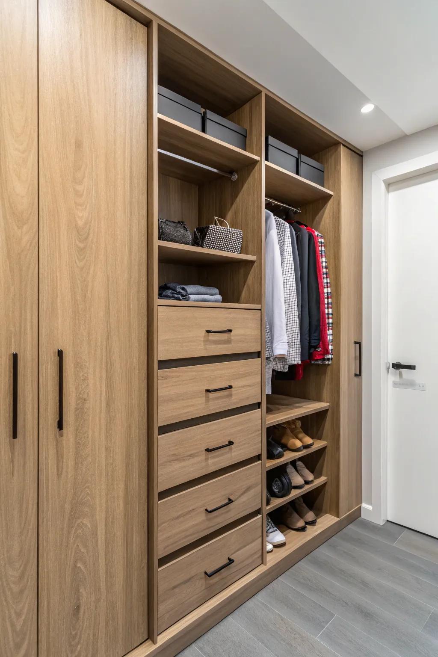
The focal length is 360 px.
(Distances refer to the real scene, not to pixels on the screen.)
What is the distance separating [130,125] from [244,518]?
1786mm

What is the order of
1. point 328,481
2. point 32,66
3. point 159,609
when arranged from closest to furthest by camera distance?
point 32,66, point 159,609, point 328,481

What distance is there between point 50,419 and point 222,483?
829 millimetres

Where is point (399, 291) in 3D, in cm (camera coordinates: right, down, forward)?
(120, -25, 243)

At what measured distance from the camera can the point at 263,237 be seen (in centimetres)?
182

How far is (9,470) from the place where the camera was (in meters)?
1.08

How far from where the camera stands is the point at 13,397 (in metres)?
1.07

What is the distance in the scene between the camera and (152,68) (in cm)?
140

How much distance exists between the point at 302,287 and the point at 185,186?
2.98 feet

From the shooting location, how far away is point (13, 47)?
3.54 ft

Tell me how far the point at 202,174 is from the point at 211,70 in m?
0.47

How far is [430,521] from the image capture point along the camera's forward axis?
227 cm

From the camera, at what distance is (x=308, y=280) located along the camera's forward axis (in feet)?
7.41

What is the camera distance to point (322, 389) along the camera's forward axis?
2412 mm

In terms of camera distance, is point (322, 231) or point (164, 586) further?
point (322, 231)

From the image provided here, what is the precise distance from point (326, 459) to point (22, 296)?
2054 millimetres

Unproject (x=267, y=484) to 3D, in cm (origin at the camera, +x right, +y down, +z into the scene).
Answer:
(29, 92, 215)

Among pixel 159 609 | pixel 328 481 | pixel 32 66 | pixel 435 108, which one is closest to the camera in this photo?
pixel 32 66

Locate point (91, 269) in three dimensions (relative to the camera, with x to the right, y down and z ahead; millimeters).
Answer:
(-438, -204, 1255)

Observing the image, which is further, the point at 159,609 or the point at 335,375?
the point at 335,375

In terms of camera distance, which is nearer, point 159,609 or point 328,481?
point 159,609

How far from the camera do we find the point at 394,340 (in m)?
2.46

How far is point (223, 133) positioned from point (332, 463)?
2018mm
